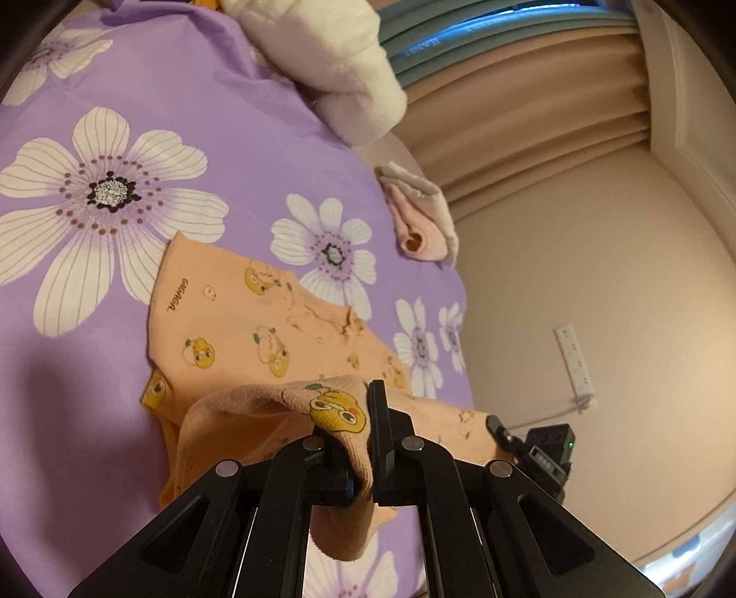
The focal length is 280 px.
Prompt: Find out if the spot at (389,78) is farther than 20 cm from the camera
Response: Yep

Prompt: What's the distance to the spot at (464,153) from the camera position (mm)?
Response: The camera is 1257 mm from the spot at (464,153).

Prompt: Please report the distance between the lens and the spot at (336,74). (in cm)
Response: 33.6 cm from the camera.

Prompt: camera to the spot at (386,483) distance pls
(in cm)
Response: Looks like 6.9 cm.

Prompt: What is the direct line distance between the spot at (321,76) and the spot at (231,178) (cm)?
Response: About 25.5 cm apart.

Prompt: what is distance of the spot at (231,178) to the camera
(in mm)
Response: 289 mm or so.

